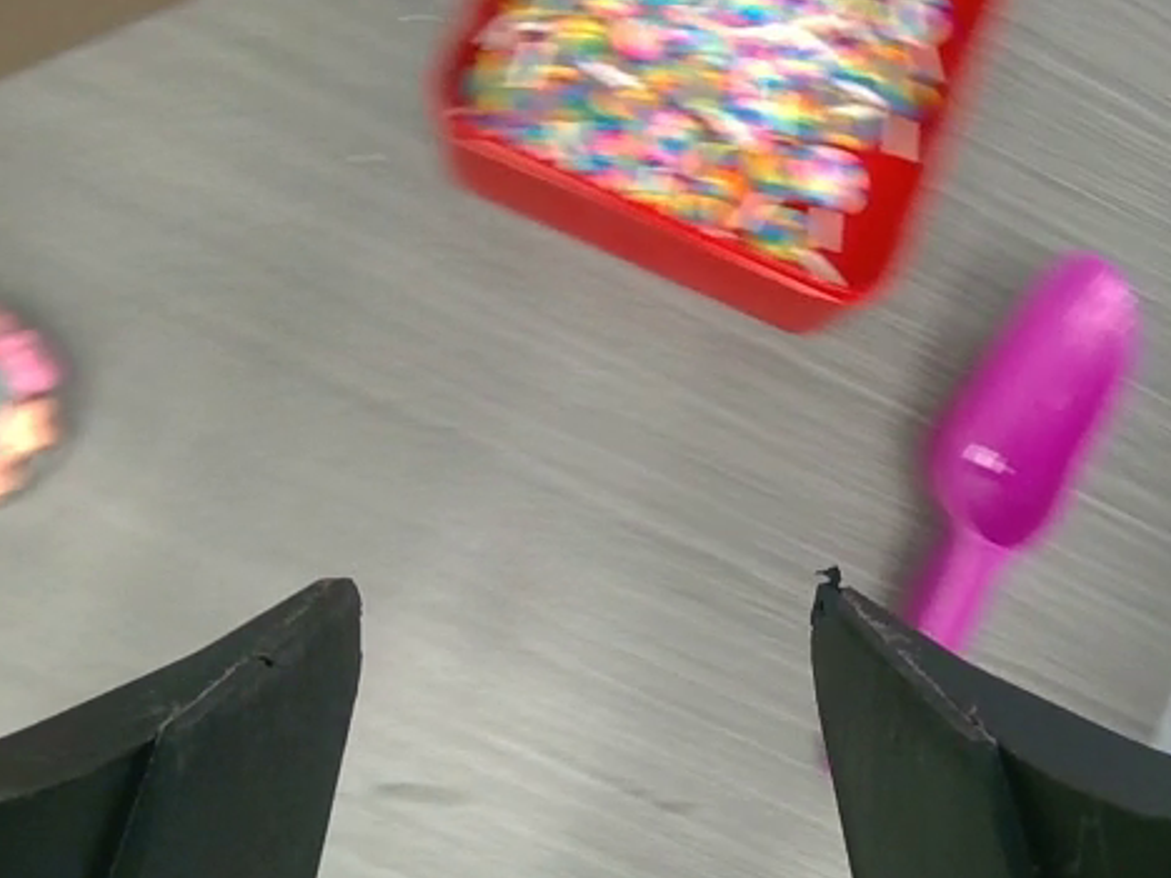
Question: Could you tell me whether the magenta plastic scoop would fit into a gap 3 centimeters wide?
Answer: no

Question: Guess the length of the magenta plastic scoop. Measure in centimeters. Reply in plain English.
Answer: The span of the magenta plastic scoop along its longest direction is 14.9 centimeters.

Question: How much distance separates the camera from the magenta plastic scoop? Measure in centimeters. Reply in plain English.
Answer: The magenta plastic scoop lies at roughly 39.1 centimeters from the camera.

